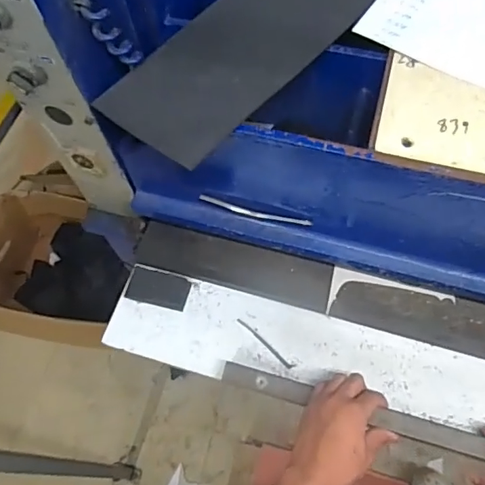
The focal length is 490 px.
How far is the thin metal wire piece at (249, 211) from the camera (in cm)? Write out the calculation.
Edges: (198, 198), (311, 226)
Actual span ≈ 14.8 cm
Span in pixels = √((311 - 198)² + (226 - 198)²) = 116 px
Depth = focal length × actual span / span in pixels = 490 × 14.8 / 116 = 62.5 cm
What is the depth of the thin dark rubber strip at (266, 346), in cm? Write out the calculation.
Edges: (237, 318), (293, 368)
Actual span ≈ 10.0 cm
Span in pixels = √((293 - 237)² + (368 - 318)²) = 75 px
Depth = focal length × actual span / span in pixels = 490 × 10.0 / 75 = 65.3 cm
